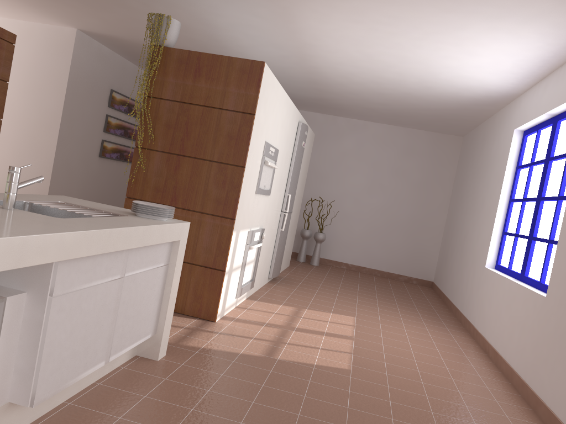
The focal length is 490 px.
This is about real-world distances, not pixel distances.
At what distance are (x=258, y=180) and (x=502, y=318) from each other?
7.80ft

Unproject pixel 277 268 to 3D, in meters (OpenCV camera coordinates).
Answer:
(-0.07, 0.67, 5.83)

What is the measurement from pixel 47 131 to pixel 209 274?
134 inches

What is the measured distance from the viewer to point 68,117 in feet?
19.5

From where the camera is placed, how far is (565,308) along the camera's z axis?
9.86 ft

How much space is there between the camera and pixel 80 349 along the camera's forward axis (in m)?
1.98

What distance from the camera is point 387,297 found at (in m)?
6.25

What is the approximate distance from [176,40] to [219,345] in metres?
2.34

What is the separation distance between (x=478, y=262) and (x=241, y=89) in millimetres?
3305

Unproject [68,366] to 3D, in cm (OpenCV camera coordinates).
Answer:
(-84, 61, 192)

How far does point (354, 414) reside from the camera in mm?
2561

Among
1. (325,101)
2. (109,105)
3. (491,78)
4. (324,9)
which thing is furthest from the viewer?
(325,101)

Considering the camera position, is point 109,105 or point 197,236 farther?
point 109,105

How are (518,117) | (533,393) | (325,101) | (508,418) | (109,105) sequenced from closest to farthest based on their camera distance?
(508,418) → (533,393) → (518,117) → (109,105) → (325,101)

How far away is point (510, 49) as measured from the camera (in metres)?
3.81

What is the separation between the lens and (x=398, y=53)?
14.5 feet

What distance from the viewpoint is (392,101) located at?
636 cm

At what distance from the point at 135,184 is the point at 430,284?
568 centimetres

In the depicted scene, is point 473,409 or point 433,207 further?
point 433,207

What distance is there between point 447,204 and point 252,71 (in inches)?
208

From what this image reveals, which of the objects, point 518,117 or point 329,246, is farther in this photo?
point 329,246

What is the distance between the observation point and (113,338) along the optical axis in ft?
7.39

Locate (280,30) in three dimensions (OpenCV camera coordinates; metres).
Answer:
(-0.02, -1.64, 4.40)
